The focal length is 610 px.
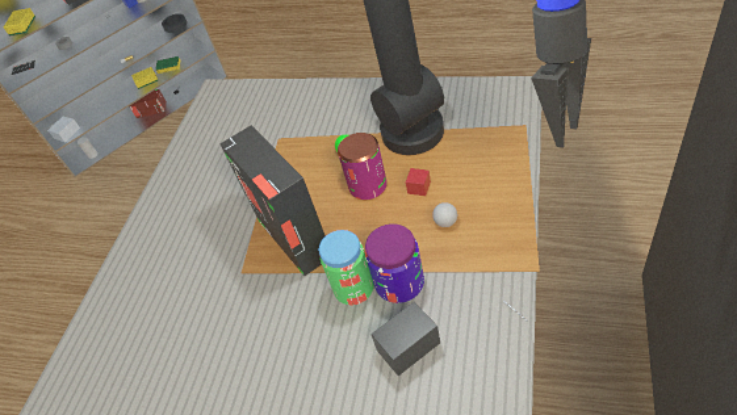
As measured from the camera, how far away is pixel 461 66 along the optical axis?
2.486 metres

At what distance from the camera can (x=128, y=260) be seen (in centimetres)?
114.1

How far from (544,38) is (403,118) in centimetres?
41.8

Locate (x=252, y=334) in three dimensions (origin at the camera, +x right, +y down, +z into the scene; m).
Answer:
(-0.189, 0.207, 0.994)

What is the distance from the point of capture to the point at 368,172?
107.2 centimetres

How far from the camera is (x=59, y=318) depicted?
2.023 m

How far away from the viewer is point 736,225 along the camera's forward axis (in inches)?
38.30

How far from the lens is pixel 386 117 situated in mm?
1144

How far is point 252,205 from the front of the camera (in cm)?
108.1

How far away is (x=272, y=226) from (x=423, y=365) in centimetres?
33.6

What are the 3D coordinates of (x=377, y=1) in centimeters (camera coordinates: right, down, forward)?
(1.5, -32.9, 96.5)

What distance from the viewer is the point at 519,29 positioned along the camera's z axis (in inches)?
101.30

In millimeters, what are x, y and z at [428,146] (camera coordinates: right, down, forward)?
(116, -118, 1170)

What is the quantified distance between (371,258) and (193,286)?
0.361 meters

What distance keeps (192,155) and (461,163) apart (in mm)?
575

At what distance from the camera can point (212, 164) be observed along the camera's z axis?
49.97 inches
